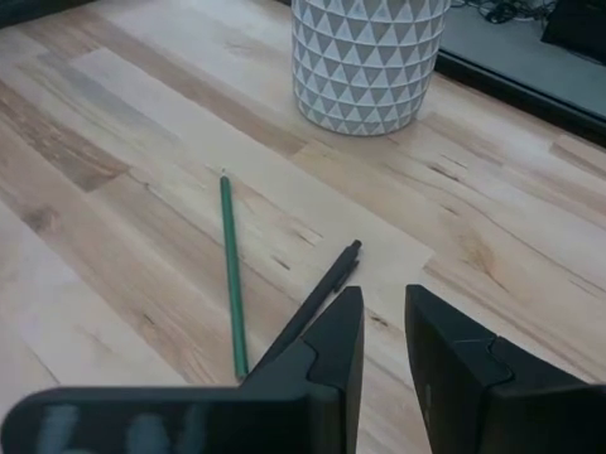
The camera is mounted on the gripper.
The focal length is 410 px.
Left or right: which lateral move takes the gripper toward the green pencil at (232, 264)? left
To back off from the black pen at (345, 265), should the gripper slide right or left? right
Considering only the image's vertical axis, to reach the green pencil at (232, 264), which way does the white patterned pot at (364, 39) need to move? down
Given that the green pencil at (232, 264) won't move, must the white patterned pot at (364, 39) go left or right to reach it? left
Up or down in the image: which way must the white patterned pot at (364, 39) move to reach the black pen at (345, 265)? down
